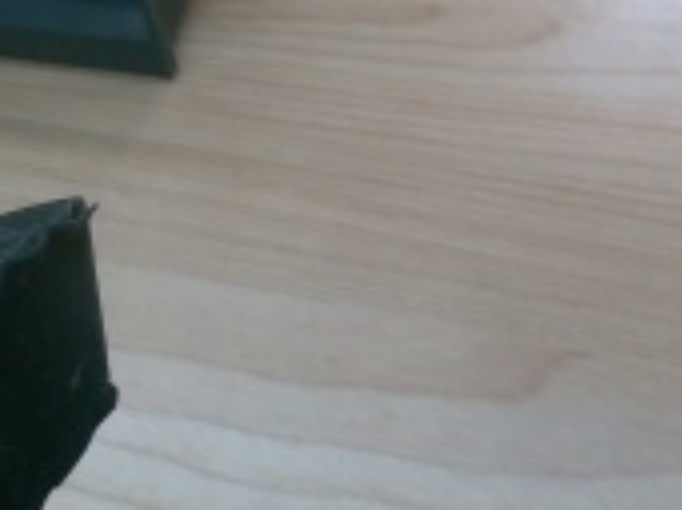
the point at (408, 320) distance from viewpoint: 18.6 cm
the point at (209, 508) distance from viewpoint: 17.1 cm
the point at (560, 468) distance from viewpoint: 16.5 cm
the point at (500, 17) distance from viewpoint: 23.3 cm
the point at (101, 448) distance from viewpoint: 17.9 cm
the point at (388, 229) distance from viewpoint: 19.9 cm
